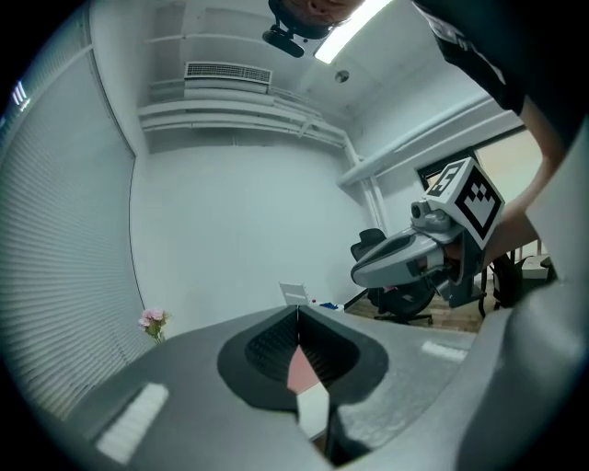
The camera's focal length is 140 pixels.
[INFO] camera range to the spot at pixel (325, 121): 1.9 m
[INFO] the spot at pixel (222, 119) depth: 1.2 m
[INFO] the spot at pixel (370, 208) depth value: 2.1 m
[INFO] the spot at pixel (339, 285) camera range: 1.9 m
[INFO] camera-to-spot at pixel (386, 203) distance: 2.0 m
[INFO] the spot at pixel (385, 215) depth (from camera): 2.0 m
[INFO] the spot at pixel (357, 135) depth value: 2.0 m
